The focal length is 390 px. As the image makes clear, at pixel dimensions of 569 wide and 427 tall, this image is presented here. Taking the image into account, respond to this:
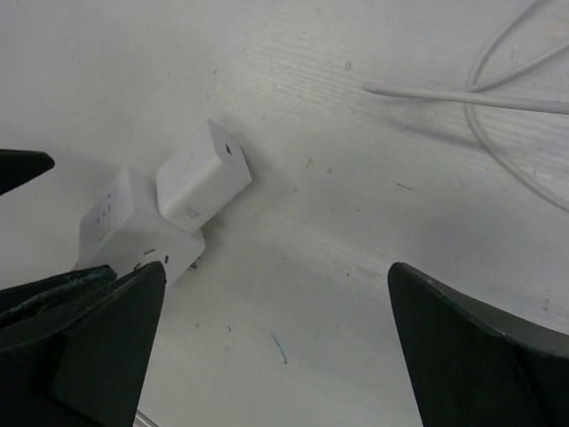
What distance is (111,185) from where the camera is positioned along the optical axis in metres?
0.267

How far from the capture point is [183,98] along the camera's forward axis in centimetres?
30.2

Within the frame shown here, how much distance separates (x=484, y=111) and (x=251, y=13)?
0.166 m

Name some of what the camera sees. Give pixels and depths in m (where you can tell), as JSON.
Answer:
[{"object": "thin white cable", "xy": [510, 100]}, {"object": "socket", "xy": [128, 229], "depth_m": 0.234}]

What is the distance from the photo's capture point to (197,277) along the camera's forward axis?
0.309m

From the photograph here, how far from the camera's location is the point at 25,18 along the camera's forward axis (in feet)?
1.254

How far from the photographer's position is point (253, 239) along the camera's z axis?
284 mm

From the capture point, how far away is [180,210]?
245 mm

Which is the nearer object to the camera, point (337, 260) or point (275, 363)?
point (337, 260)

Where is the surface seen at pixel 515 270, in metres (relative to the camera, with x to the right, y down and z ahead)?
(0.126, 0.031, 0.211)

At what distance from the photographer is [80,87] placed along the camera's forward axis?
353 mm

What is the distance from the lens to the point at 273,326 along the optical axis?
0.282 meters

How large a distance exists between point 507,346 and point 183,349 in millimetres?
294

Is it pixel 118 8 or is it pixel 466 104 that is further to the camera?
pixel 118 8

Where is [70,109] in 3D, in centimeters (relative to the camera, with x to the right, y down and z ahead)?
(-20.0, -9.7, 36.2)

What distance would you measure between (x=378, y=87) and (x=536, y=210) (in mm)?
111

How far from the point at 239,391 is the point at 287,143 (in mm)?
194

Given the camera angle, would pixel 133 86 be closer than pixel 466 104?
No
